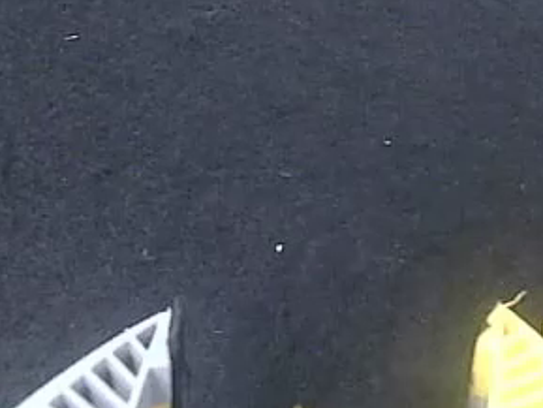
Is the point at (2, 87) in excess of 6.3 inches from the lens? Reply YES or NO.

YES.

How far is the point at (513, 226) from me, looking through this camera? (in inches) Round it.

9 inches.

From where this photo was taken, how far away is the point at (440, 273)? (in inches) Round it.

9 inches.

Estimate how far from the lens the point at (318, 121) is. (in inches) Round it.

10 inches.

